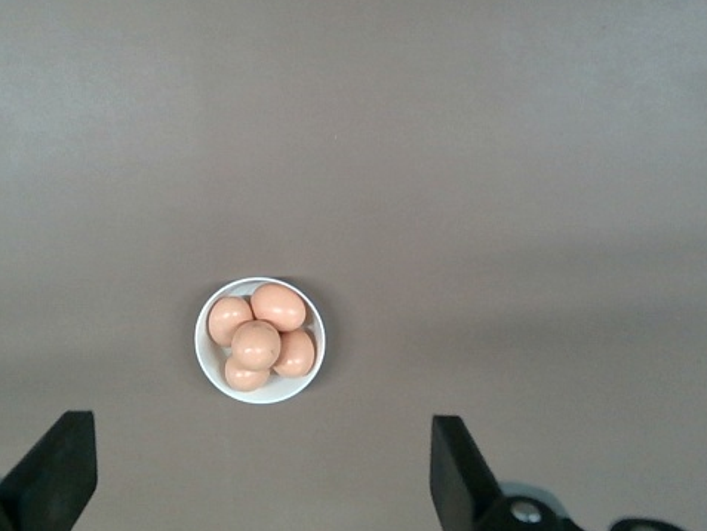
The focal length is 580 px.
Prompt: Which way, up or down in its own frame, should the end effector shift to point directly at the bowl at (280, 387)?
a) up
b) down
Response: b

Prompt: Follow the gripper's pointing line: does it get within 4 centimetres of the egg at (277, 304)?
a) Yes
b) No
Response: b

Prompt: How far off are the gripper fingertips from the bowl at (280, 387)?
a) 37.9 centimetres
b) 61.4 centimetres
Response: a

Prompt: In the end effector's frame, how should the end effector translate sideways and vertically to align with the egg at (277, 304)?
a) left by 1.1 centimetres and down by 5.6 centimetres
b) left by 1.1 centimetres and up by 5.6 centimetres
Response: a

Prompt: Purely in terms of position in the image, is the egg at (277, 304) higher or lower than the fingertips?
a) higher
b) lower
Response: a

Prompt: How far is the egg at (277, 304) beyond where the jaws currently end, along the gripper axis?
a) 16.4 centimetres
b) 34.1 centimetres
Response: b

